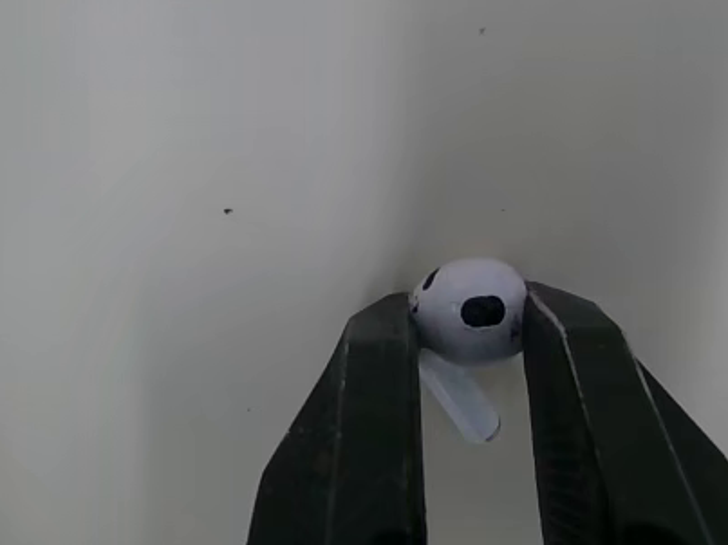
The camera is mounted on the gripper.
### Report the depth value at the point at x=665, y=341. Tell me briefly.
In camera coordinates, the point at x=665, y=341 has a depth of 103 millimeters.

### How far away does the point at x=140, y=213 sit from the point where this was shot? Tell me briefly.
The camera is separated from the point at x=140, y=213 by 95 millimeters.

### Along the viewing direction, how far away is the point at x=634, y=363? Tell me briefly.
From the viewpoint of this photo, the point at x=634, y=363 is 72 millimeters away.

